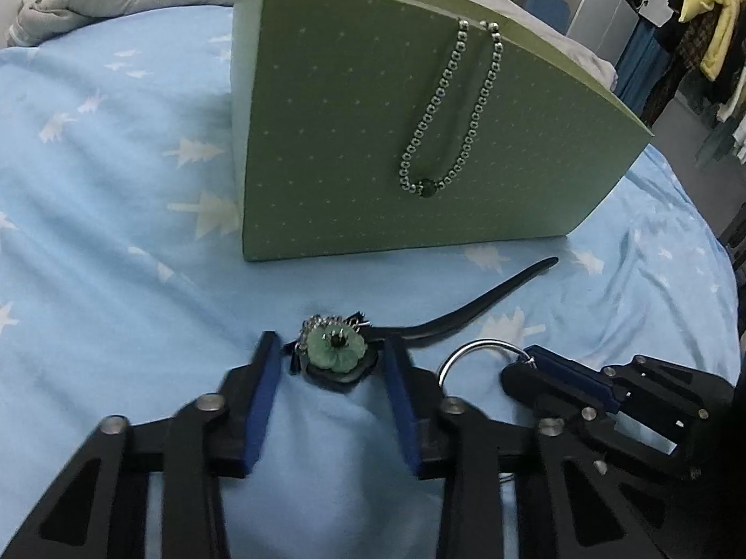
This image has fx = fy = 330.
| the green jade flower at (336, 348) aperture needed | 20 mm |
| 3D dist the green jade flower at (336, 348) to the green box at (342, 51) | 91 mm |
| closest between the blue star-print bedsheet at (79, 280) and the green box at (342, 51) | the green box |
| the green jade flower at (336, 348) depth from viewpoint | 110 mm |
